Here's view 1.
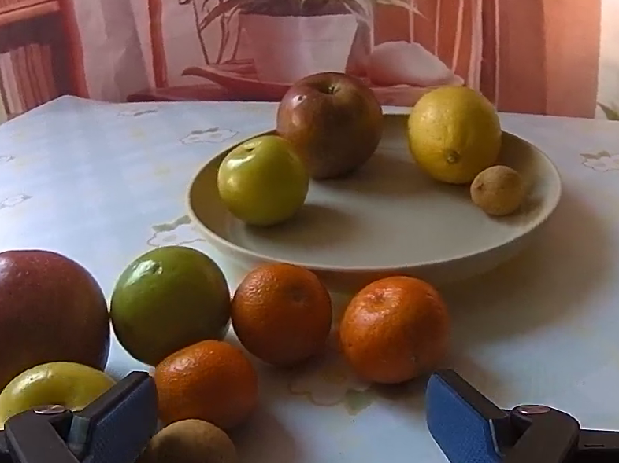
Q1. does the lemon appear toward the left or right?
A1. Right.

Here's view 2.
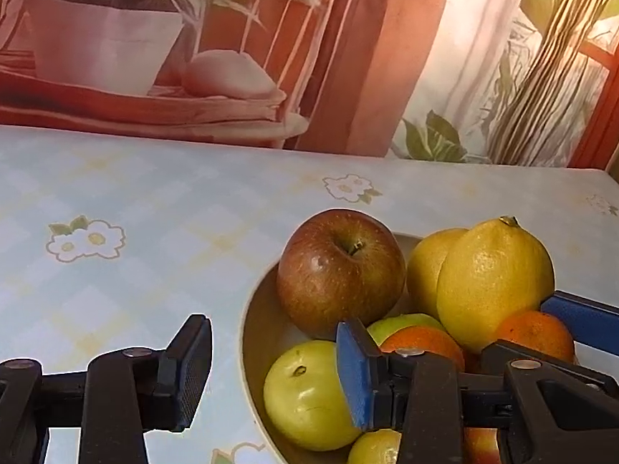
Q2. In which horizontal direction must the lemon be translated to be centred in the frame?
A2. Left.

